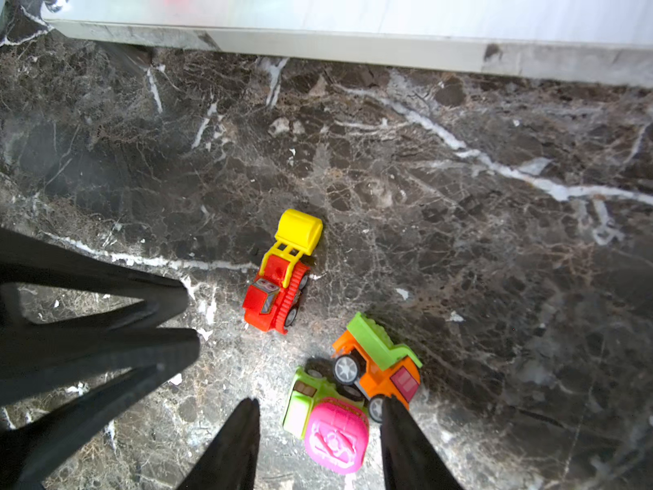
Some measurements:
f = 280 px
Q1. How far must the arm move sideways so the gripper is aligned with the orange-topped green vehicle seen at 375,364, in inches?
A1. 1.1 inches right.

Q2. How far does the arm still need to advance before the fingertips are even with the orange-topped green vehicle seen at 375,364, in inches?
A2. 1.4 inches.

